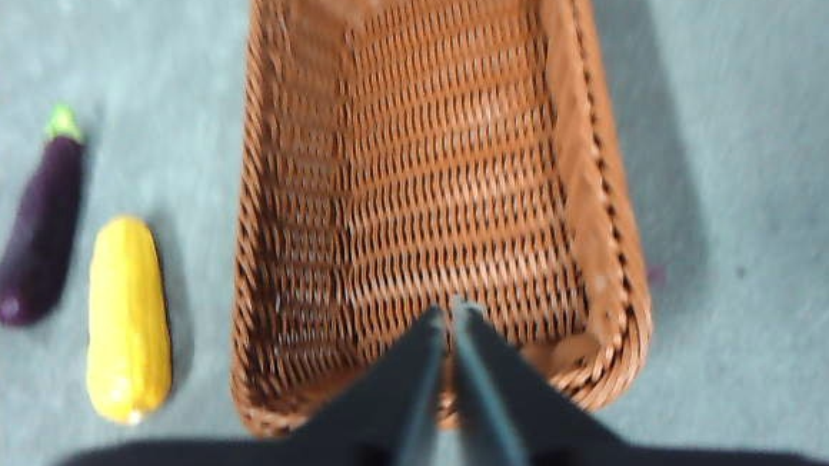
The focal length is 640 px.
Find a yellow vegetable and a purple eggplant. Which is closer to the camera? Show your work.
Yellow vegetable: at (129, 370), depth ≈ 37.2 cm
Purple eggplant: at (27, 280), depth ≈ 44.3 cm
Compare the depths: 37.2 < 44.3
Closer: yellow vegetable
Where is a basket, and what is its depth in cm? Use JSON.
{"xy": [432, 159], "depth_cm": 35.8}
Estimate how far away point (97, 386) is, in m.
0.38
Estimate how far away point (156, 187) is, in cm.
45.9
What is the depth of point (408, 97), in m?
0.38
